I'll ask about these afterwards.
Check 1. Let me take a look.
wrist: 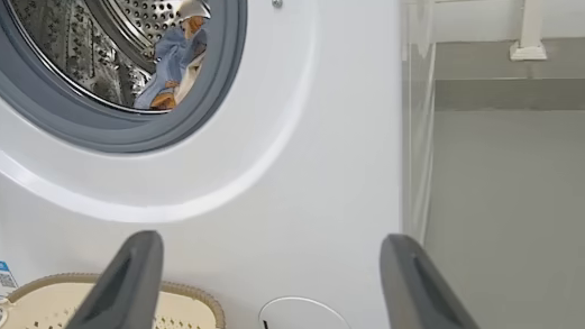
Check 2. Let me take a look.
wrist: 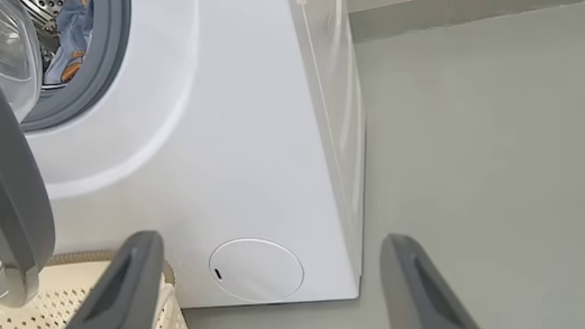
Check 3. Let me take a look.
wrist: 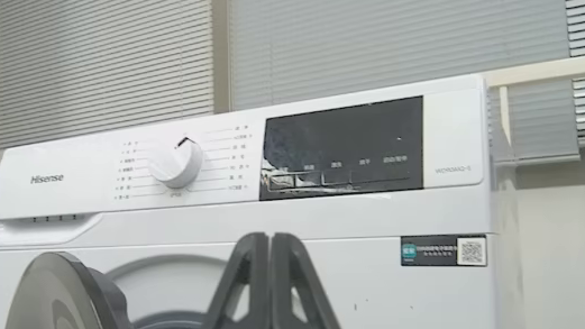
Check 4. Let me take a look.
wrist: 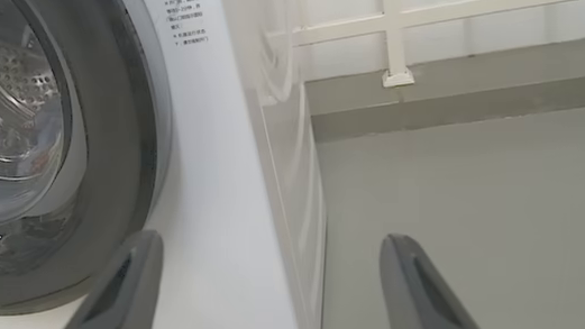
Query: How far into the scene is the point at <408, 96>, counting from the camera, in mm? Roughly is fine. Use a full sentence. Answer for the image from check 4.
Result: The picture puts the point at <408, 96> at a depth of 1224 millimeters.
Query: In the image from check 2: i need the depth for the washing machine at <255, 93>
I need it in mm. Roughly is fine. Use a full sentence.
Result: The camera sees the washing machine at <255, 93> at a depth of 468 millimeters.
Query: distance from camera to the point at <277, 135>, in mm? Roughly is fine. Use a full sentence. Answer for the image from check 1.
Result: The depth of the point at <277, 135> is 492 millimeters.
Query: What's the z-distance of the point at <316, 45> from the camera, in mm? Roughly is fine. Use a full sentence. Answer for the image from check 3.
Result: Along the camera's viewing axis, the point at <316, 45> is 1399 millimeters out.
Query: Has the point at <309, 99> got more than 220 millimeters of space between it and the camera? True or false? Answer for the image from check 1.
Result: True.
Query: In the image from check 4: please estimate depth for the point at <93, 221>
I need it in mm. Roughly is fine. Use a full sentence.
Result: Looking through the camera, the point at <93, 221> is about 477 millimeters away.
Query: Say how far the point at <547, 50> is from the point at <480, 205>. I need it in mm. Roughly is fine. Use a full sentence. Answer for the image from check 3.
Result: The segment joining the point at <547, 50> and the point at <480, 205> has a length of 874 millimeters.
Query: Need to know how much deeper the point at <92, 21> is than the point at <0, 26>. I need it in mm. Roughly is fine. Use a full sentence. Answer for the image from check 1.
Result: How much farther the point at <92, 21> is than the point at <0, 26> from the camera: 182 millimeters.
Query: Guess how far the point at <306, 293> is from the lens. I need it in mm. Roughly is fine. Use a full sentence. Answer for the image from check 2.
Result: Seen from the camera, the point at <306, 293> lies at a depth of 614 millimeters.
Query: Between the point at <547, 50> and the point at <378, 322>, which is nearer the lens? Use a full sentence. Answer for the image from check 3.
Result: Of the point at <378, 322> and the point at <547, 50>, the one in front from the camera's view is the point at <378, 322>.
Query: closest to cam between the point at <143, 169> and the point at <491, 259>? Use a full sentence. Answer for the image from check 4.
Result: Between the point at <143, 169> and the point at <491, 259>, the one that comes first in depth is the point at <143, 169>.
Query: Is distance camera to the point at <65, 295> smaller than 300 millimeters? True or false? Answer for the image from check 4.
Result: False.
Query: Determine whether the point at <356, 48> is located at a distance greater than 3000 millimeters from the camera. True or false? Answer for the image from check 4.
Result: False.
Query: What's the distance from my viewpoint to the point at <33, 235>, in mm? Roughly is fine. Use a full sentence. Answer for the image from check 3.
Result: The estimated depth of the point at <33, 235> from the camera is 660 millimeters.
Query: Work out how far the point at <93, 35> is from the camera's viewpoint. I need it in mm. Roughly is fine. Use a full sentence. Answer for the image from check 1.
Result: The z-distance from the camera to the point at <93, 35> is 731 millimeters.
